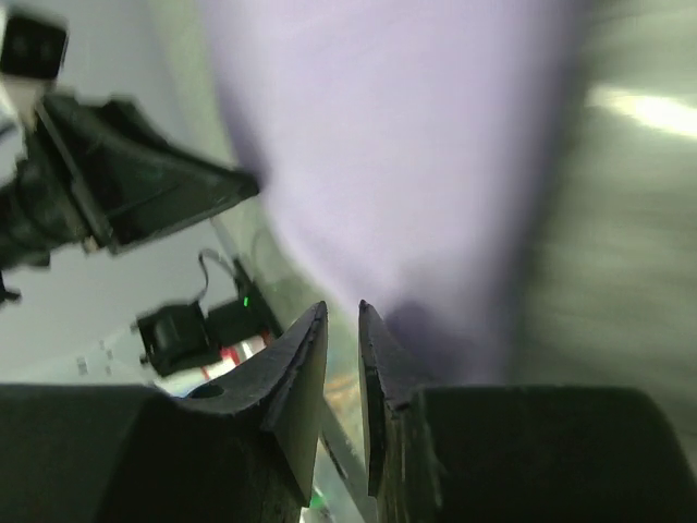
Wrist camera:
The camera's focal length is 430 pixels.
**Along the camera's viewing axis, how much farther is pixel <542, 375> than pixel <295, 469>? Round it.**
3 cm

**Pixel <320, 294> vs pixel <536, 110>: is the first one farther from the camera? Return a boolean.**
True

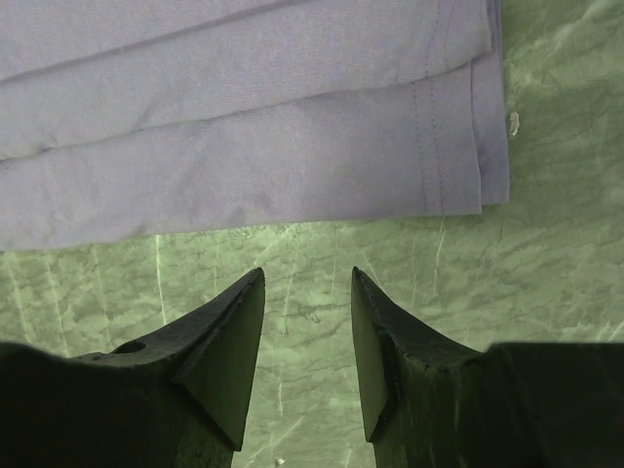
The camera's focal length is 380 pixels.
**Along the camera's viewing axis, how much farther is pixel <365, 51> than pixel <373, 322>? Round it.**
5 cm

**Pixel <375, 89> vs pixel <194, 328>: is the first one farther from the camera? Return a boolean.**
True

